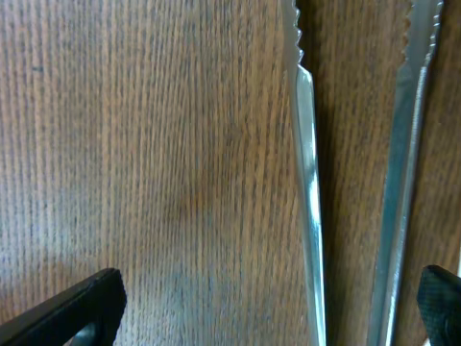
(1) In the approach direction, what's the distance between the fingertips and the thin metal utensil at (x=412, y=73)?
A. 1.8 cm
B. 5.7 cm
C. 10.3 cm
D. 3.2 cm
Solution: D
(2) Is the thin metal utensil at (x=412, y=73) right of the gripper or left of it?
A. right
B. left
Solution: A
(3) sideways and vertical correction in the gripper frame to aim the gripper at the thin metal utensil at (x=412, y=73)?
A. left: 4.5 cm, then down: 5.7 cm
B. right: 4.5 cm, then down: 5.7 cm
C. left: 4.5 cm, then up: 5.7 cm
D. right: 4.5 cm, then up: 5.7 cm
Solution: D
